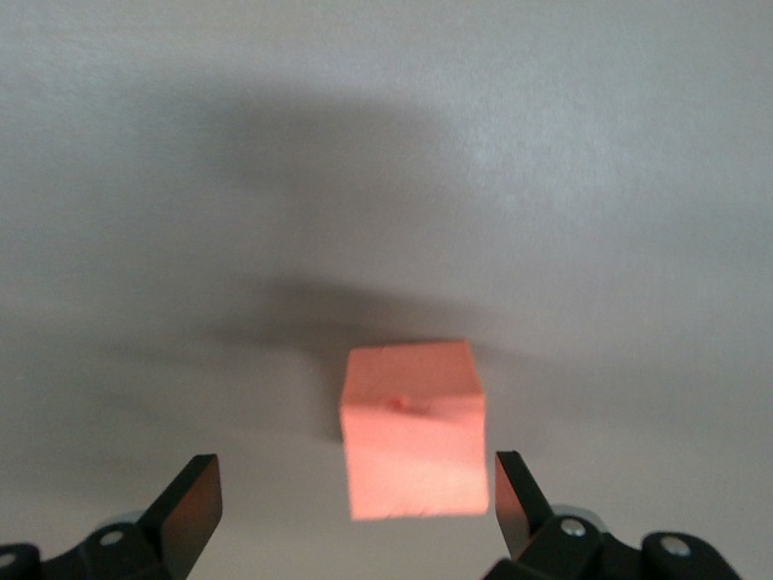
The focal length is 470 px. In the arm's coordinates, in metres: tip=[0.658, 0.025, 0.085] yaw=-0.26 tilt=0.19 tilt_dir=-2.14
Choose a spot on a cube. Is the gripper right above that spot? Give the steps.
Cube: pixel (414, 445)
Where the gripper would land: (368, 405)
Offset right in the image ≈ 0.021 m
Offset up in the image ≈ -0.016 m
Image right, in the arm's axes = (cos(yaw), sin(yaw)) = (cos(-0.26), sin(-0.26)) = (0.966, -0.257)
Image up, in the arm's axes = (-sin(yaw), cos(yaw)) = (0.257, 0.966)
Move = offset right · image right + offset up · image up = 0.021 · (0.966, -0.257) + (-0.016) · (0.257, 0.966) = (0.016, -0.021) m
Goal = tip + move = (0.658, 0.025) + (0.016, -0.021) = (0.674, 0.004) m
Length of the move = √(0.016² + (-0.021)²) = 0.026 m
Lined up (within 0.02 m)? 0.026 ≥ 0.02, so no
